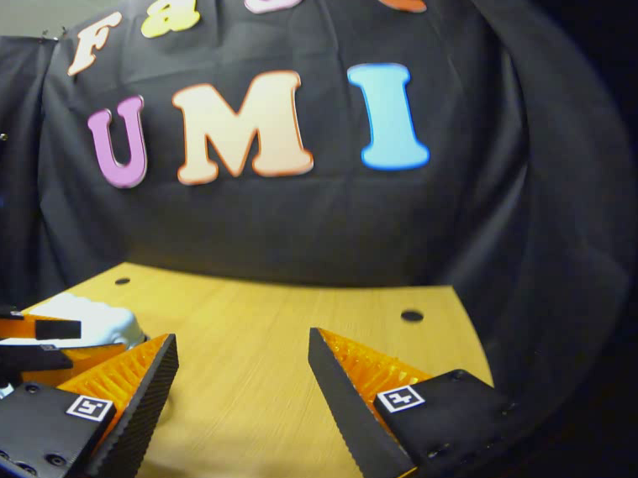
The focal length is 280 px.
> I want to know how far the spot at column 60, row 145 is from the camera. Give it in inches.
23.1 inches
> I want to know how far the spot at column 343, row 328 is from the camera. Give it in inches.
22.5 inches
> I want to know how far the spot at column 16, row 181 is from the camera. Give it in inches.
19.7 inches
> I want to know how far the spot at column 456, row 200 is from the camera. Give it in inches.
26.7 inches
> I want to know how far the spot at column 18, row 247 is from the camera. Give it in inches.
21.2 inches
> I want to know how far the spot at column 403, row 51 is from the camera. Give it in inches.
22.0 inches
